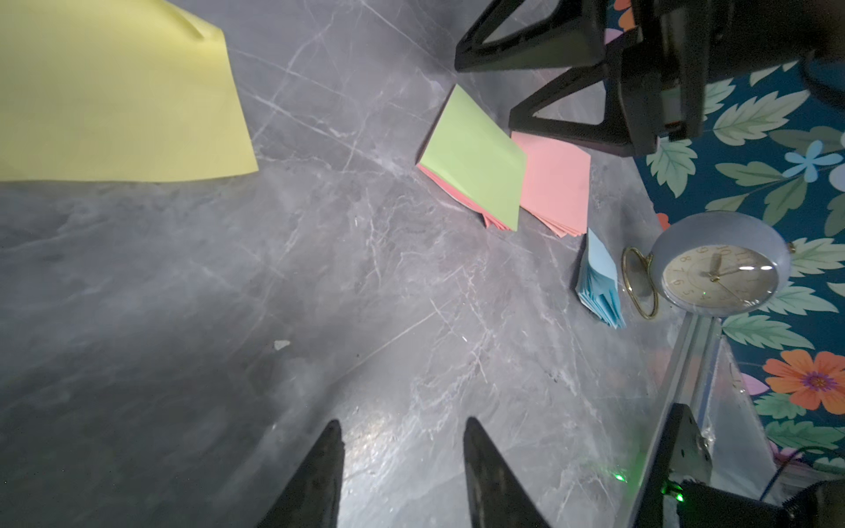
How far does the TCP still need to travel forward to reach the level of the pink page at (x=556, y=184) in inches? 7.3
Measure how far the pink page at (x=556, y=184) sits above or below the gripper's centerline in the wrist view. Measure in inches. up 1.3
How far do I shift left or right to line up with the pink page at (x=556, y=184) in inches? right 4.8
